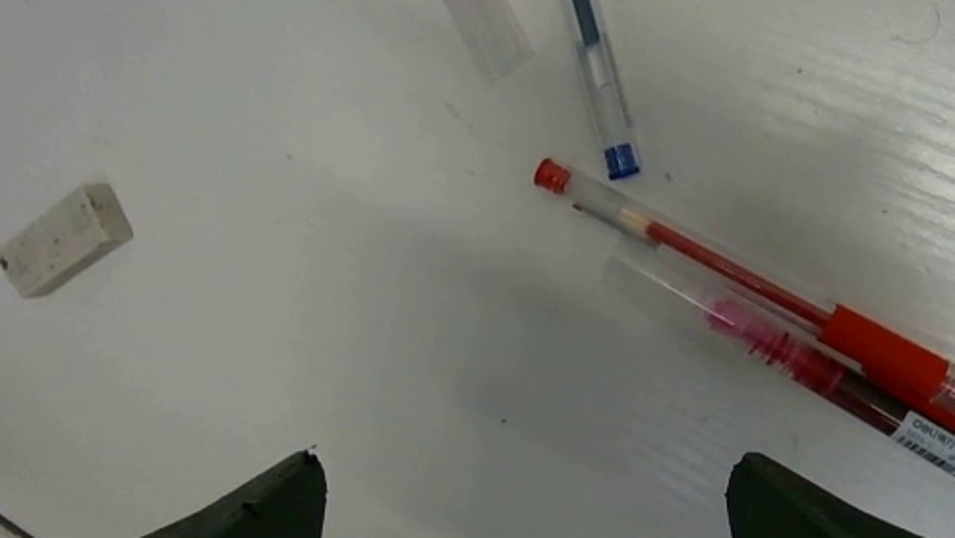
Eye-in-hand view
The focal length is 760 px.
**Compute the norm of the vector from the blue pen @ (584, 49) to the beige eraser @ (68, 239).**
7.5 inches.

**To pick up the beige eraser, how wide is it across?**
0.9 inches.

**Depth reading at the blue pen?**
7.6 inches.

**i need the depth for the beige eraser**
10.3 inches.

